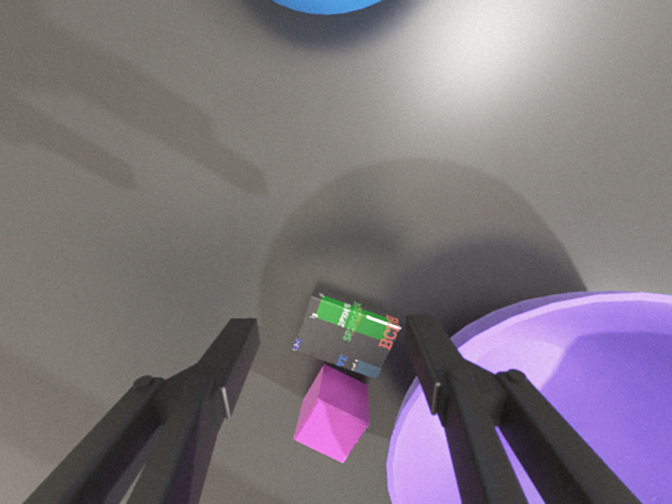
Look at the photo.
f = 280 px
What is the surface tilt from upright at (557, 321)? 54°
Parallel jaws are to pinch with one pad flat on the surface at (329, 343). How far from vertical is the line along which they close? 0°
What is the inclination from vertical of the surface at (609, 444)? 54°
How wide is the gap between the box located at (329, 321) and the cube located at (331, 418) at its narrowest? 0.011 m
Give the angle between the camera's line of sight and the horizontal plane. 75°
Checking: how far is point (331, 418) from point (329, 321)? 0.055 m
